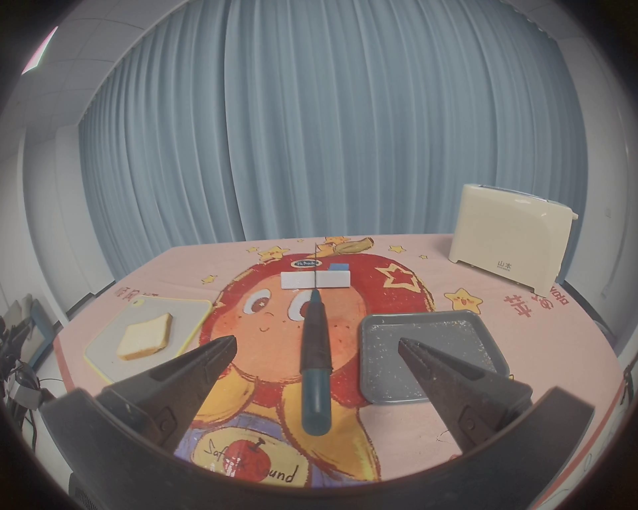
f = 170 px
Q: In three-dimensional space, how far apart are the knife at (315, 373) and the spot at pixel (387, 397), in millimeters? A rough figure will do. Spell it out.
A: seventy-six millimetres
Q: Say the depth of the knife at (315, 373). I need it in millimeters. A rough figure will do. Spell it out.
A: one hundred seven millimetres
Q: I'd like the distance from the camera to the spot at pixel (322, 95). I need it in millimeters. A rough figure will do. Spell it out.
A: six hundred eighty-nine millimetres
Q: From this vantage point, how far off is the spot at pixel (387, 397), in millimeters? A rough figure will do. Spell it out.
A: one hundred eighteen millimetres
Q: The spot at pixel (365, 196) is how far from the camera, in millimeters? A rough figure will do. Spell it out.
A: eight hundred ninety-two millimetres
